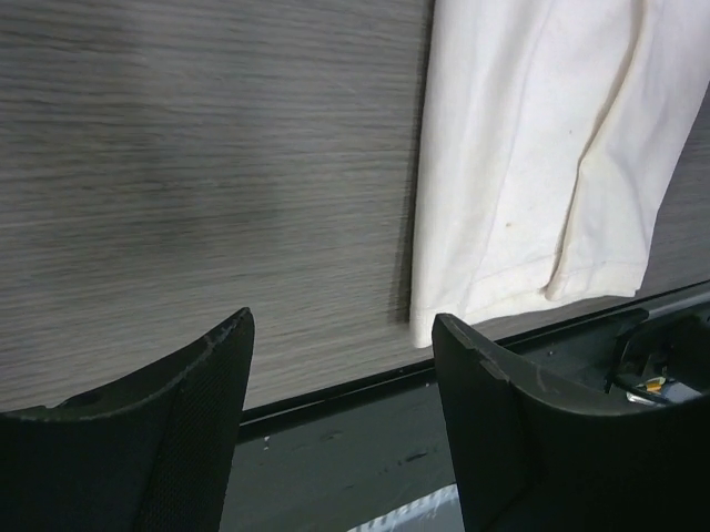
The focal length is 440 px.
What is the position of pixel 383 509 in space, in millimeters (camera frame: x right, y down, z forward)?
(19, 171, 307)

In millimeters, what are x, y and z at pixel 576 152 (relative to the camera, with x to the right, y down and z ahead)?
(136, -72, 267)

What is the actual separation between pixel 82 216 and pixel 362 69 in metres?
0.122

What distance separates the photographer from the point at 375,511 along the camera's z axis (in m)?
0.303

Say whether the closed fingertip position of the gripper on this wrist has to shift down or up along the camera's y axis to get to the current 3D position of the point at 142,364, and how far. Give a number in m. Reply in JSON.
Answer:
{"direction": "down", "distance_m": 0.022}

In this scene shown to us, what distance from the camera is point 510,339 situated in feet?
1.025

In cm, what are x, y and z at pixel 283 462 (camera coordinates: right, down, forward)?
(-4.1, 10.9, 24.4)

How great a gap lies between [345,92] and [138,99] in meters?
0.080

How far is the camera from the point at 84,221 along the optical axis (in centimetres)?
15.3

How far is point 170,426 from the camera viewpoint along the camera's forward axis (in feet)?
0.259

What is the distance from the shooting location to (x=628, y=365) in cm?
40.0

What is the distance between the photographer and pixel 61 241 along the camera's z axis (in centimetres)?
15.2

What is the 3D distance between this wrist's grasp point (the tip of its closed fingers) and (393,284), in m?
0.089

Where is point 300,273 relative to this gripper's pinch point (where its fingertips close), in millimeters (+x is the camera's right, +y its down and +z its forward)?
(-23, -16, 55)

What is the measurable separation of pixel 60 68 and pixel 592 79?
0.262 meters

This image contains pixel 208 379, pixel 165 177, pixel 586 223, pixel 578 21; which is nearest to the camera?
pixel 208 379

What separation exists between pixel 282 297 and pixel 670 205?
32.8 centimetres

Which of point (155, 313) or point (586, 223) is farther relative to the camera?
point (586, 223)

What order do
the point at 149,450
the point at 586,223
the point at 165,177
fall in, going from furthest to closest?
the point at 586,223, the point at 165,177, the point at 149,450

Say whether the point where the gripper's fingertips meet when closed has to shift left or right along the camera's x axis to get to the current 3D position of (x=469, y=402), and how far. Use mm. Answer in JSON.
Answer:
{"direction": "right", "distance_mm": 31}

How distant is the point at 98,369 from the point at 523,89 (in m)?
0.235

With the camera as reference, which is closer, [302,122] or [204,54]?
[204,54]

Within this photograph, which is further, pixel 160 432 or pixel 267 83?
pixel 267 83

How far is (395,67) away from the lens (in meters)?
0.188

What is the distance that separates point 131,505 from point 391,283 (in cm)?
17.8

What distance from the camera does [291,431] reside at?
0.781ft

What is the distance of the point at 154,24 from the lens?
0.466 feet
